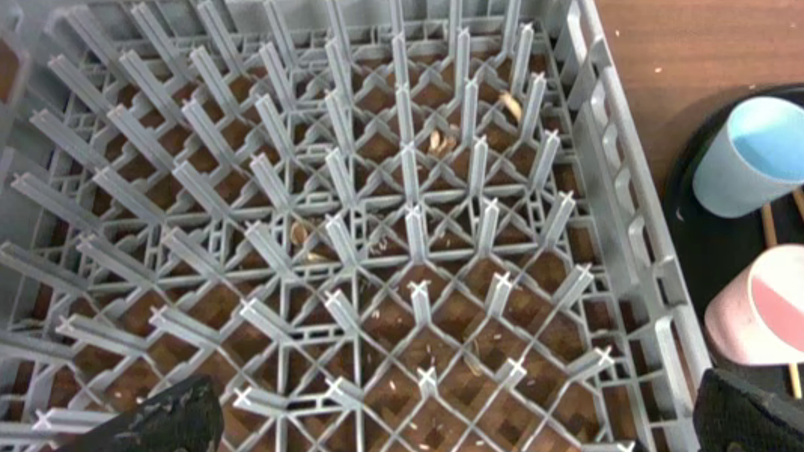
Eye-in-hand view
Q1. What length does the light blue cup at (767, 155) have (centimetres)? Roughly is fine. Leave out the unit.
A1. 10

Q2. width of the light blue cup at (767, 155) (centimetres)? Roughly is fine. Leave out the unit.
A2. 7

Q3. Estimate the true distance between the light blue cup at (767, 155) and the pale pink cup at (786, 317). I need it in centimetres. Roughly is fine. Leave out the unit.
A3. 13

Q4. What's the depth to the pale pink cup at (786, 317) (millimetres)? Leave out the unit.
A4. 342

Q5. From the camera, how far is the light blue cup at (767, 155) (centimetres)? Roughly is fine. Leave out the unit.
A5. 39

